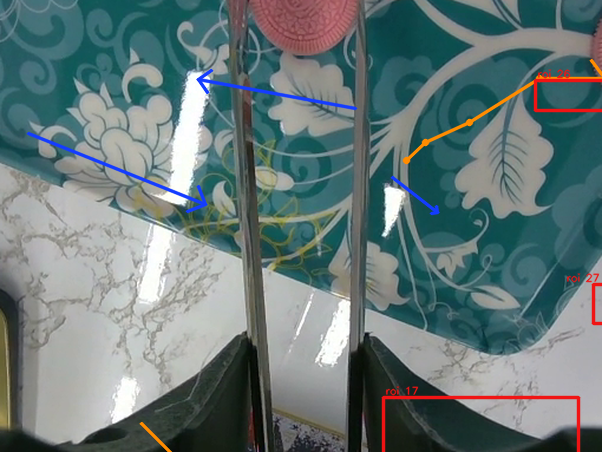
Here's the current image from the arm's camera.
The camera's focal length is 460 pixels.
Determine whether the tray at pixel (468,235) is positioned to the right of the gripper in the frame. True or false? True.
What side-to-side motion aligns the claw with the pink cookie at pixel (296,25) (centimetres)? 0.3 left
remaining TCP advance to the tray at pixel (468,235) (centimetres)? 8.0
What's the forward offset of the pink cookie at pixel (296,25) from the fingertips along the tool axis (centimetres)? 11.9
